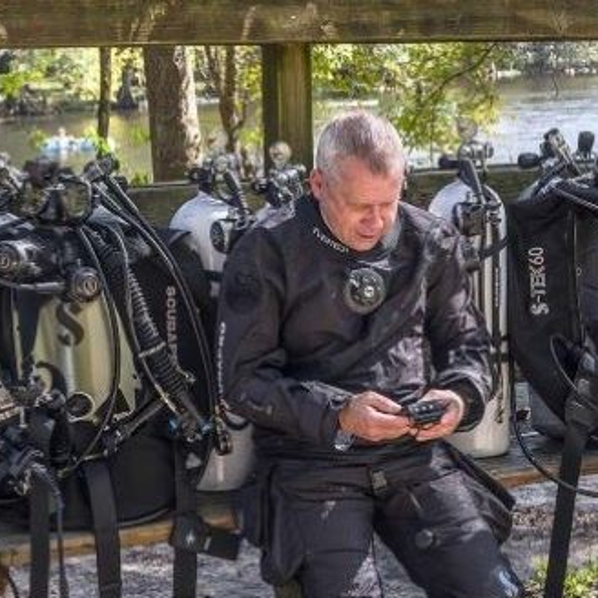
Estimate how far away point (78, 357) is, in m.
3.23
